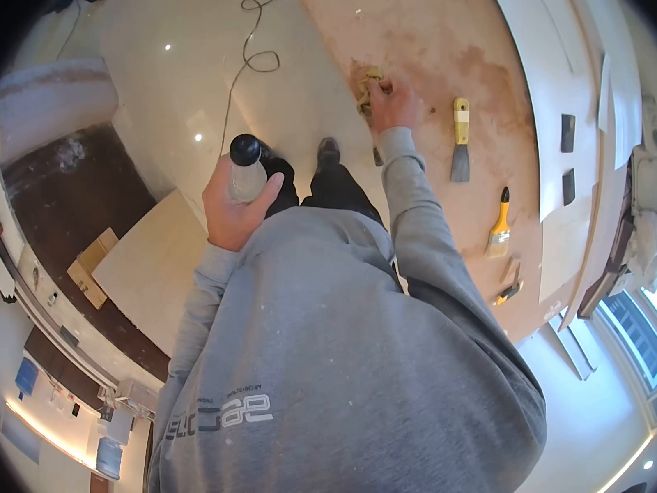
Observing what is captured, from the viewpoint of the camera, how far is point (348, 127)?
1.150 metres

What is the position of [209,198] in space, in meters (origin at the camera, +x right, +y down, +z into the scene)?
(-0.155, -0.063, 0.297)

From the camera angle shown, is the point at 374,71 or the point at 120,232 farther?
the point at 120,232

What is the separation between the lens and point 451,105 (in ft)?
1.363

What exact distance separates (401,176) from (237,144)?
246 millimetres

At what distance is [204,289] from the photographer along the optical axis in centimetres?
32.2

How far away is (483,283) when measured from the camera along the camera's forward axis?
700 mm

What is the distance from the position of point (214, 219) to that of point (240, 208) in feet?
0.132

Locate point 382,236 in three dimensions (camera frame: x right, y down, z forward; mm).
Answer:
(104, -21, 484)

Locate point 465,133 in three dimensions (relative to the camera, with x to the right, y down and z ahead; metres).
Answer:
(0.283, -0.243, 0.432)

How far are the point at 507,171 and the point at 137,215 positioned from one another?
5.605 feet

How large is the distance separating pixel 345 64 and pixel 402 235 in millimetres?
330

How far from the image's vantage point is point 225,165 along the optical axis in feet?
0.923

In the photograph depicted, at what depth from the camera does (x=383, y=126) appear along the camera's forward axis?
0.372m

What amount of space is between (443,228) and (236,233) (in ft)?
0.963

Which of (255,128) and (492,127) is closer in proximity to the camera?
(492,127)

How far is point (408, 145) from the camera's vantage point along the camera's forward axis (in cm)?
38.0

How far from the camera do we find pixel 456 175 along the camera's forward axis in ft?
1.632

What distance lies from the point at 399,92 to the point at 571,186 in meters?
0.691

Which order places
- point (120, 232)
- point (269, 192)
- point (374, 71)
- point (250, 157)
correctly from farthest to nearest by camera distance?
point (120, 232) → point (374, 71) → point (269, 192) → point (250, 157)

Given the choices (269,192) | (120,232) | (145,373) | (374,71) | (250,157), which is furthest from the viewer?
(120,232)

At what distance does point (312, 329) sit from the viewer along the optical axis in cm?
24.6
